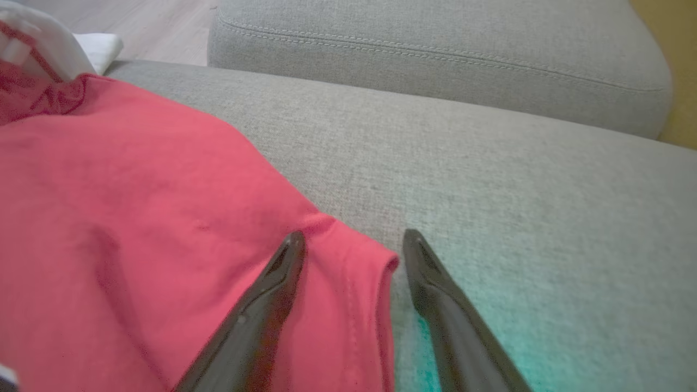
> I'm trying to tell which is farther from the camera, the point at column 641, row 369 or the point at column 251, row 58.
The point at column 251, row 58
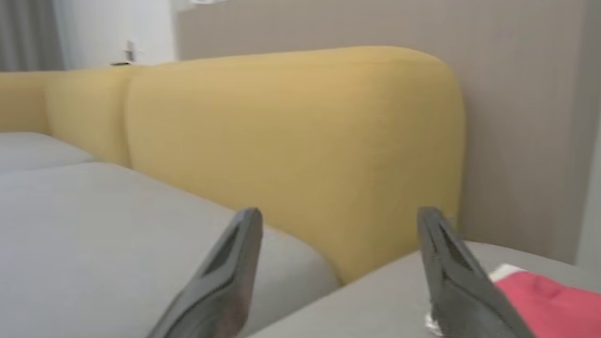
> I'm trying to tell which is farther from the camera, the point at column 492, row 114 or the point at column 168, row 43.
The point at column 168, row 43
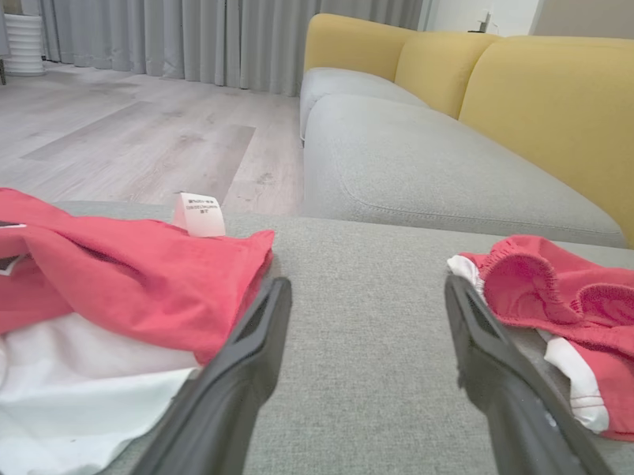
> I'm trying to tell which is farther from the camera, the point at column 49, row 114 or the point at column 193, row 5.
The point at column 193, row 5
